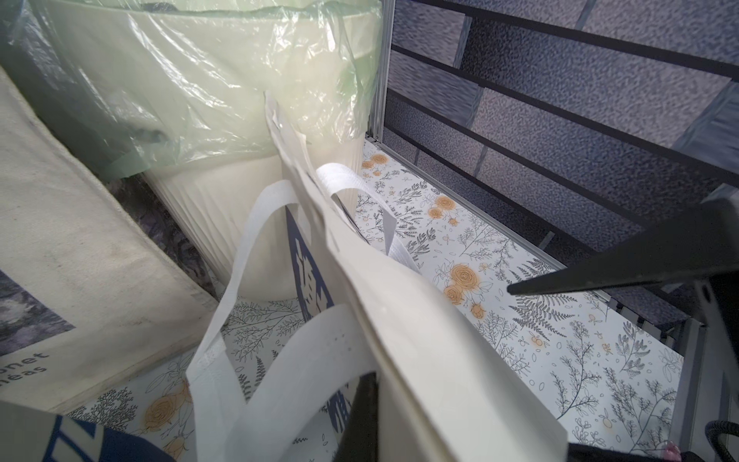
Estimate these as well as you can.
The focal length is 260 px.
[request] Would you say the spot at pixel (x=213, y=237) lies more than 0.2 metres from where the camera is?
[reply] yes
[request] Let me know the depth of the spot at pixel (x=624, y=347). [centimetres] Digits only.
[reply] 35.6
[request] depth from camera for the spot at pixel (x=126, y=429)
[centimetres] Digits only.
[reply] 25.2
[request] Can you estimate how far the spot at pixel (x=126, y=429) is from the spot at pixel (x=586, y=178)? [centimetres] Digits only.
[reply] 66.7
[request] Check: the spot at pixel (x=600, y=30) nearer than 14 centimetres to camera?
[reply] no
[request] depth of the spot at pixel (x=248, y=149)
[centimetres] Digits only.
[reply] 17.4
